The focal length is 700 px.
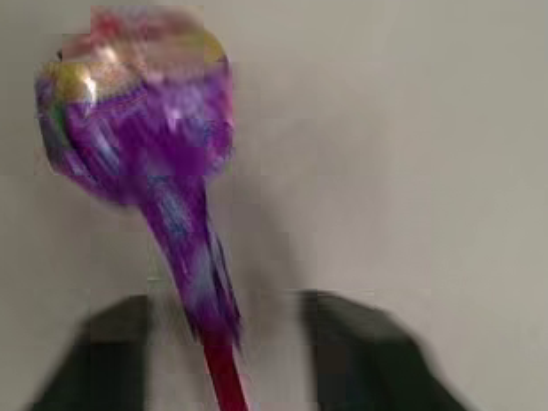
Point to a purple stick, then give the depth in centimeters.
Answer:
(153, 128), 8.2 centimeters

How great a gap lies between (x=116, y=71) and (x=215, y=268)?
2.8 centimetres

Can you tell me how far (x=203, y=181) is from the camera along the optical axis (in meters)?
0.087

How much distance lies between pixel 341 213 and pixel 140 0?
0.135 feet

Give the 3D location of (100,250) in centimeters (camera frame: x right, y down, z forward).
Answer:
(-2.5, 0.6, 9.7)

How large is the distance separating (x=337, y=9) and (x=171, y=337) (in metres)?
0.053

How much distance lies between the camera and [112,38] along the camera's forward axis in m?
0.082

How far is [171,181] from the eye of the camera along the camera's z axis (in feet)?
0.278

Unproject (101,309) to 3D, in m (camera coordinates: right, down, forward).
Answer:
(-0.024, 0.015, 0.096)

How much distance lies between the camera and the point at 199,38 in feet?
0.284

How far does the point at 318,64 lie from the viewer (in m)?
0.104

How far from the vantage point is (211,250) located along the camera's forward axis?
91 mm

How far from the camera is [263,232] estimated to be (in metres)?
0.102

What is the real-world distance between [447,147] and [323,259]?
0.025 m

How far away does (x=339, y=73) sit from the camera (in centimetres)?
10.5
